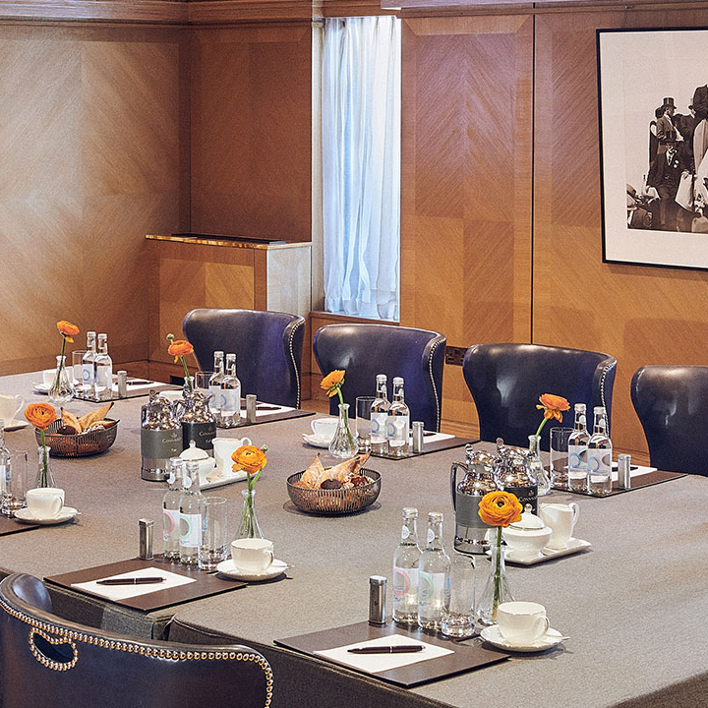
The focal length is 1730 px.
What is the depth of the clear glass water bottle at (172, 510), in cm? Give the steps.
Endpoints: (177, 460), (169, 560)
Actual size ≈ 21.2 cm
Apparent size = √((177 - 169)² + (560 - 460)²) = 100 px
Distance = focal length · actual size / apparent size = 1730 · 21.2 / 100 = 366.8 cm
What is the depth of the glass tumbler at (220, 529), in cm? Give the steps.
Endpoints: (215, 496), (213, 570)
Actual size ≈ 15.3 cm
Apparent size = √((215 - 213)² + (570 - 496)²) = 74 px
Distance = focal length · actual size / apparent size = 1730 · 15.3 / 74 = 357.7 cm
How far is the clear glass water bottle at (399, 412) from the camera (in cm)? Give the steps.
Endpoints: (399, 377), (399, 456)
Actual size ≈ 22.3 cm
Apparent size = 456 - 377 = 79 px
Distance = focal length · actual size / apparent size = 1730 · 22.3 / 79 = 488.3 cm
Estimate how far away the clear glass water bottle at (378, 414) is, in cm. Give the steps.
Endpoints: (382, 374), (377, 454)
Actual size ≈ 22.7 cm
Apparent size = √((382 - 377)² + (454 - 374)²) = 80 px
Distance = focal length · actual size / apparent size = 1730 · 22.7 / 80 = 490.9 cm
